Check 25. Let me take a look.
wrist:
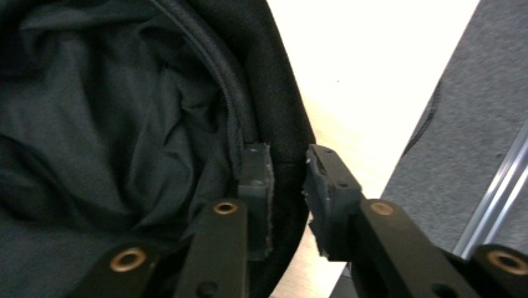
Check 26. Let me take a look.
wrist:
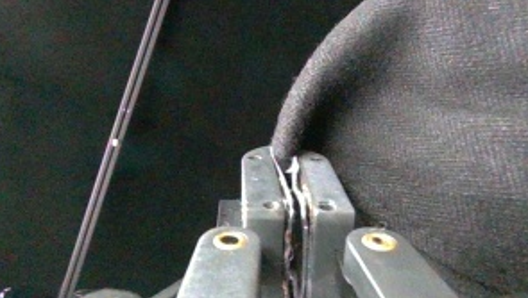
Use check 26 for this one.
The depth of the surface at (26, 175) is 1140 mm.
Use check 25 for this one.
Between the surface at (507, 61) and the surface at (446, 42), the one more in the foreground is the surface at (446, 42).
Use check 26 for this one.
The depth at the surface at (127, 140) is 1189 mm.
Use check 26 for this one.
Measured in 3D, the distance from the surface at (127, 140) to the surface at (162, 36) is 332 mm.
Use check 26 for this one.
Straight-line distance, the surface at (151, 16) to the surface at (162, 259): 785 mm.
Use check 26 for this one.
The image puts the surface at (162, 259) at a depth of 1305 mm.
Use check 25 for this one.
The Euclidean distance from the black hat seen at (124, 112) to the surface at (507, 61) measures 965 mm.
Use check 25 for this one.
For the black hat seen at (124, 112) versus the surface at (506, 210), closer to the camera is the black hat seen at (124, 112).
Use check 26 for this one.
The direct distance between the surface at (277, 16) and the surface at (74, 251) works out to 994 mm.
